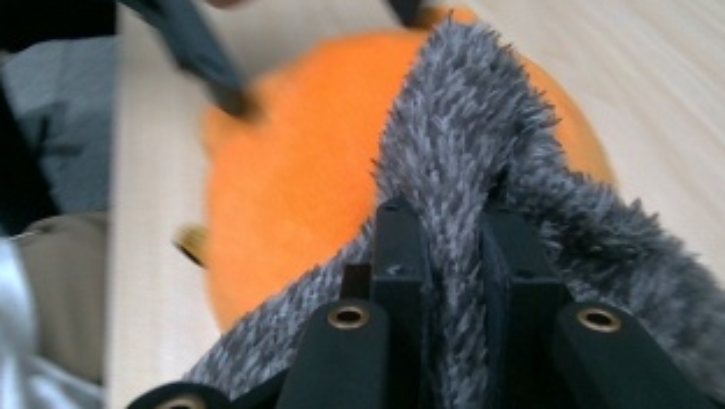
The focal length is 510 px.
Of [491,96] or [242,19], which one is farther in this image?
[242,19]

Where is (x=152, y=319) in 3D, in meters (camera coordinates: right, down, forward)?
(-0.086, 0.047, 0.212)

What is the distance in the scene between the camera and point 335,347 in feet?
0.203

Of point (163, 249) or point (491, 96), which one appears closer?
point (491, 96)

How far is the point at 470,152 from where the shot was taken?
8.9 cm

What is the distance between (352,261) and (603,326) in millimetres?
43

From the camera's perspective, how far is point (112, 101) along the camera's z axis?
1.414 m

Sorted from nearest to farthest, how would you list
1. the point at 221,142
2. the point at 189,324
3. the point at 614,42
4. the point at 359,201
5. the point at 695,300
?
the point at 695,300
the point at 359,201
the point at 221,142
the point at 189,324
the point at 614,42

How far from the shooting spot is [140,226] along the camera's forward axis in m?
0.243

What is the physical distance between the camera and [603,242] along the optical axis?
3.57 inches

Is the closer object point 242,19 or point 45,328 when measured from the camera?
point 45,328

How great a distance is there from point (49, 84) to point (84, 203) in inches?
20.75

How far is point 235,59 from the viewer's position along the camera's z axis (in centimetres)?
31.9

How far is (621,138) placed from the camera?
0.241 meters

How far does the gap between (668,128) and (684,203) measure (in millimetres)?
47

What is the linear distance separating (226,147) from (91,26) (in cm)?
134.6

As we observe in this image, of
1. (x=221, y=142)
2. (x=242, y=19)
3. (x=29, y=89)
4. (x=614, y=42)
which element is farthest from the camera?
(x=29, y=89)

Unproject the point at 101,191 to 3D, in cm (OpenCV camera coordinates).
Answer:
(-60.5, -3.0, 120.3)

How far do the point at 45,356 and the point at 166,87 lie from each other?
172 mm

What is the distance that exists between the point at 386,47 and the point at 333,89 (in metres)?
0.022

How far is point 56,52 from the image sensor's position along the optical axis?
1590mm

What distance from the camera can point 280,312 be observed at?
9.3 cm

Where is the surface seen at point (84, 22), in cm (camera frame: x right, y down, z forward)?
(-67.2, -44.4, 125.5)
